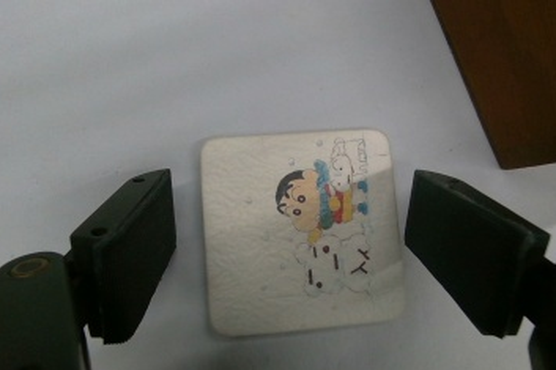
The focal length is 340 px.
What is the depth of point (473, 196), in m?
0.07
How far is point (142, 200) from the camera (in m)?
0.07
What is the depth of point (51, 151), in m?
0.10
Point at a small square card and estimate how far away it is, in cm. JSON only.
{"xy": [301, 232], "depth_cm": 10.1}
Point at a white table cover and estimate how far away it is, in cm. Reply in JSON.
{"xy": [54, 77], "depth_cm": 10.4}
